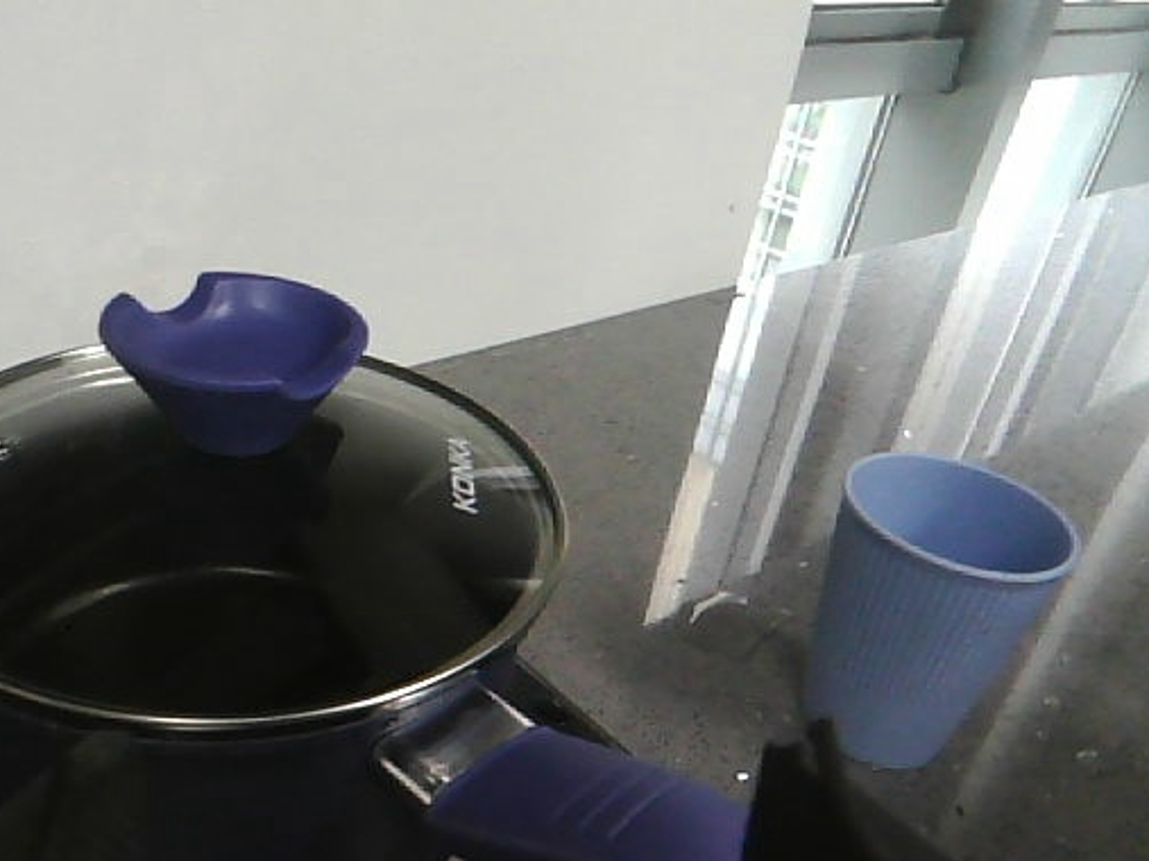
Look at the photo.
A puck slides from the light blue ribbed cup horizontally toward the right border of the image. Will it go over the image's central vertical line?
Answer:
no
Which half of the photo, left or right, would you crop off to keep the light blue ribbed cup?
Answer:
left
After exchanging the two side halves of this picture, would the right half contain the part of the pot at (26, 553)?
Answer:
yes
